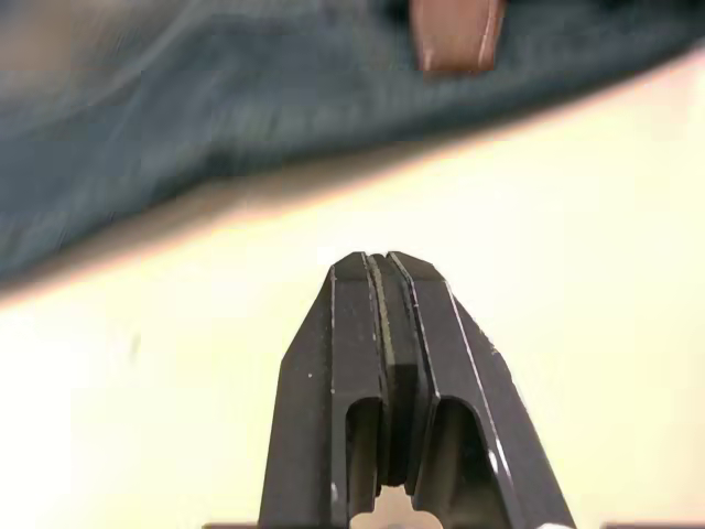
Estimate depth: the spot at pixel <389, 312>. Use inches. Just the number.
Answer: 2.7
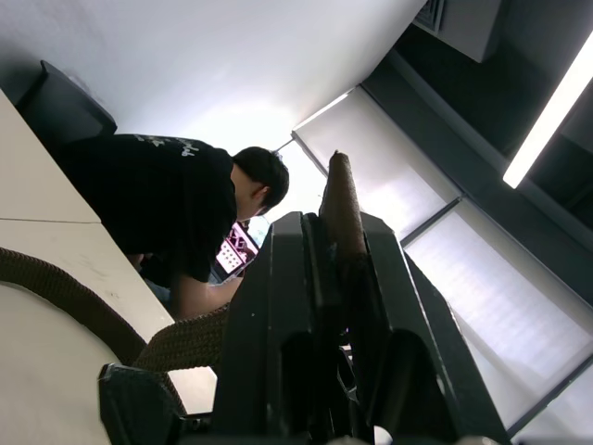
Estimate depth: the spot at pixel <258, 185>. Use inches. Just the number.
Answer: 45.8
